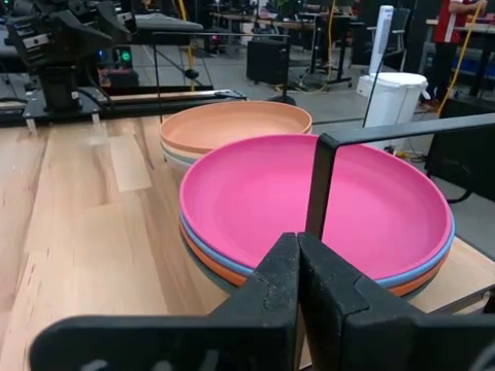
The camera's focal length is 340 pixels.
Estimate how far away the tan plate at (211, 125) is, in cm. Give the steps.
Physical size ~ 18.5 cm
Edges: (162, 138), (302, 109)
Apparent size = sqrt((302 - 162)**2 + (138 - 109)**2) = 143 px
Distance = focal length * physical size / apparent size = 340 * 18.5 / 143 = 44.0 cm
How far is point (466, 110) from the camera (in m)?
2.294
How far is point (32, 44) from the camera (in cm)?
44.8
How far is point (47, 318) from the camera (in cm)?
25.1
